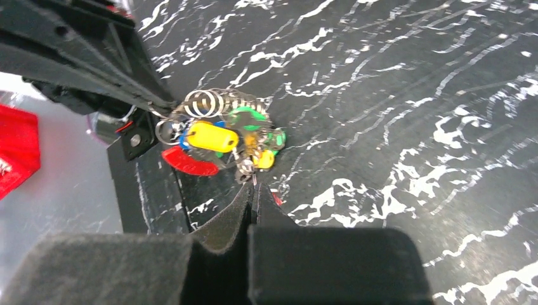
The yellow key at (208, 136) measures 0.02 m across.
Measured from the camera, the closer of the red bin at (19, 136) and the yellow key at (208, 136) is the yellow key.
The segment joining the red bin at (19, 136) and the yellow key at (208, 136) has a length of 0.58 m.
